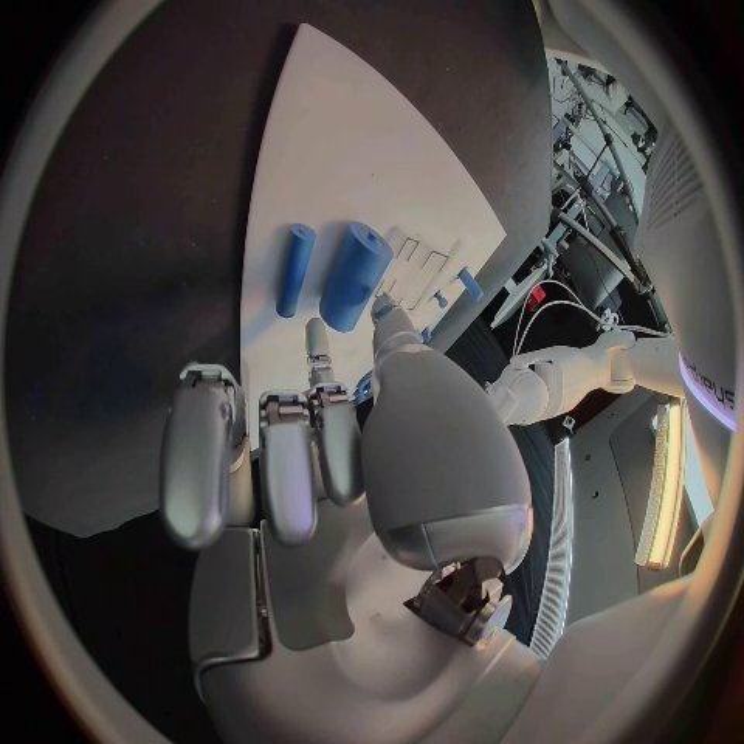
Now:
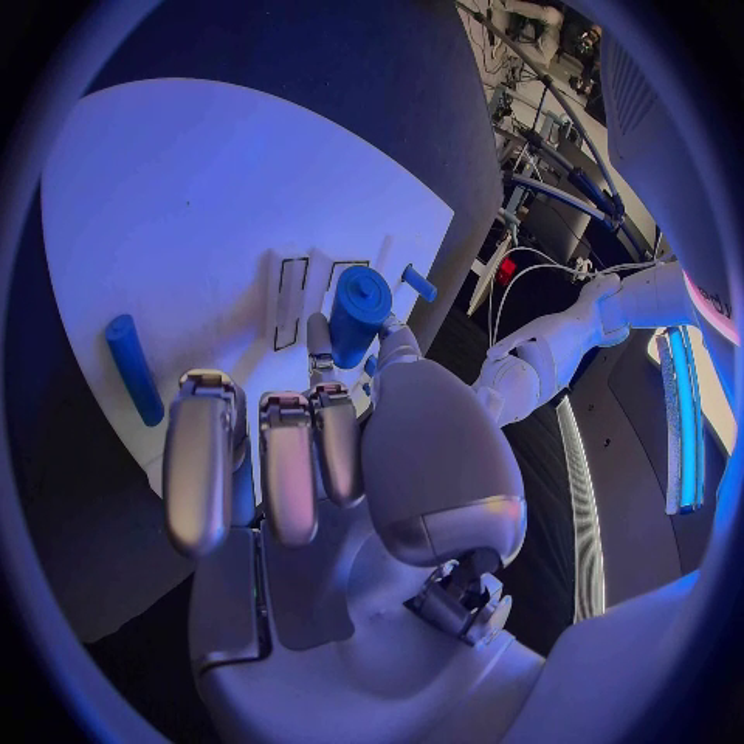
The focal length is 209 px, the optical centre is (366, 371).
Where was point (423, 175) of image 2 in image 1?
[493, 203]
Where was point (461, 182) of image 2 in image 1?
[517, 212]
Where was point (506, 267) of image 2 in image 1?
[536, 293]
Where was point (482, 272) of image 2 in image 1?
[513, 290]
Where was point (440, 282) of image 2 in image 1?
[480, 289]
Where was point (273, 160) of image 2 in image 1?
[420, 169]
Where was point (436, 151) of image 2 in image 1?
[506, 186]
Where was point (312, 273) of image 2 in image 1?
[416, 252]
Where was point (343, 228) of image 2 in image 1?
[437, 227]
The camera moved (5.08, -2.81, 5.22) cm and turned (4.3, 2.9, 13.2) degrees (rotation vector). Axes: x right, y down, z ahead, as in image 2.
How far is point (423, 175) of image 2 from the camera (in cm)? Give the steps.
In image 1: (493, 203)
Lens distortion: too large to triangulate
Depth ≈ 17.1 cm
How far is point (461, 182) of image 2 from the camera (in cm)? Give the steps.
In image 1: (517, 212)
Lens distortion: too large to triangulate
Depth ≈ 23.6 cm
